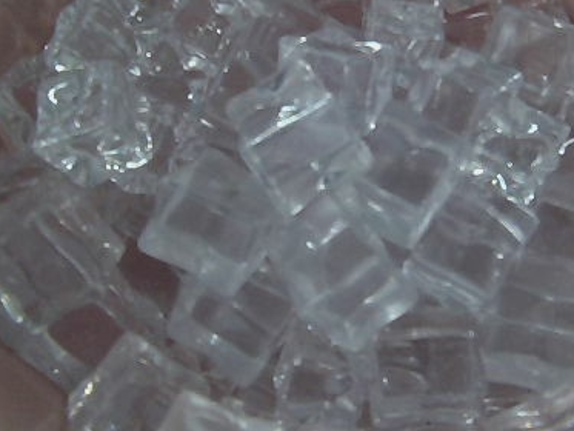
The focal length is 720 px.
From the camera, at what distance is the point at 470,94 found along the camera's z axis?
171 mm

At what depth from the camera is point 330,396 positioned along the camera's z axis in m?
0.152

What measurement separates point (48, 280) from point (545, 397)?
4.08 inches

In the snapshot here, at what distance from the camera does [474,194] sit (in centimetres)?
16.2

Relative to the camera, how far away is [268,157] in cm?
15.9

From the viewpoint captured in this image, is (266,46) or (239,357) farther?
(266,46)

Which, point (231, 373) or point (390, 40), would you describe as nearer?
point (231, 373)

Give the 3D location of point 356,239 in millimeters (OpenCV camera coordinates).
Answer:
(15, 5, 156)

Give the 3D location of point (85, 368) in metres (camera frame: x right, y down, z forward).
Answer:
(-0.039, 0.030, 0.142)

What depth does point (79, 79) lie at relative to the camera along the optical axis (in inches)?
6.42

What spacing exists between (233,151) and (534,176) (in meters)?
0.071

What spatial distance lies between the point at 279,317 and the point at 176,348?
0.074 feet

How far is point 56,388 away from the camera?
14.0cm

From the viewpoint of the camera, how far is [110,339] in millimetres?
148

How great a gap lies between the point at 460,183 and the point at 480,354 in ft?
0.126

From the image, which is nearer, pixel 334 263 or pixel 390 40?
pixel 334 263

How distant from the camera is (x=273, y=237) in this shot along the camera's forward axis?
15.8cm

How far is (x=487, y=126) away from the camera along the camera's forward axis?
169mm

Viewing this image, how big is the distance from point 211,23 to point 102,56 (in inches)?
1.08

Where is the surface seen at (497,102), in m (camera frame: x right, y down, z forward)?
(0.051, -0.028, 0.171)

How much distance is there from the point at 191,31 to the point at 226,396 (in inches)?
3.37
